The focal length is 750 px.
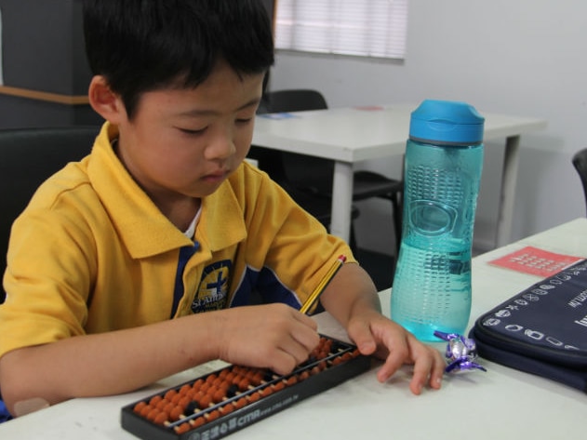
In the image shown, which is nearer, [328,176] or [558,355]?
[558,355]

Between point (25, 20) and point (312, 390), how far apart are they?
274 centimetres

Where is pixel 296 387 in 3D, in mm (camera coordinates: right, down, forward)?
(2, 148, 660)

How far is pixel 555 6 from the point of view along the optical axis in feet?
9.73

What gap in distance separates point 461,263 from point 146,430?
40 centimetres

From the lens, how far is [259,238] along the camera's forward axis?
1002mm

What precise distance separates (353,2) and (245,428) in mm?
3204

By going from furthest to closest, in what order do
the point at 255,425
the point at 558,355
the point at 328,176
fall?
the point at 328,176
the point at 558,355
the point at 255,425

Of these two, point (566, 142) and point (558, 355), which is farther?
point (566, 142)

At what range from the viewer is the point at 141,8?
0.76 metres

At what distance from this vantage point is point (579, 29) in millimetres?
2926

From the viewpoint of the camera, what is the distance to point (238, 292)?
1.01 metres

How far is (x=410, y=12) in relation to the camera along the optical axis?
11.0ft

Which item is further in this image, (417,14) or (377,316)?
(417,14)

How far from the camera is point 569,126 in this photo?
3.02 meters

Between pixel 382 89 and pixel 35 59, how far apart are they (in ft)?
5.09

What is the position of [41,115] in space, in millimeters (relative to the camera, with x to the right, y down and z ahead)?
(-1043, -431, 3077)

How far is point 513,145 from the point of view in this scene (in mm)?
2904

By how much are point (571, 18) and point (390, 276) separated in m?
1.28

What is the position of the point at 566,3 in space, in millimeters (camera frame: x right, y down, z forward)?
(1073, -850, 2939)

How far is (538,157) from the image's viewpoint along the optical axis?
315 centimetres

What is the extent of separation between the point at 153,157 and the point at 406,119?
2.00 meters

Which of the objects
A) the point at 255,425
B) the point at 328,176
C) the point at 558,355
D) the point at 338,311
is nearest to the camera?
the point at 255,425
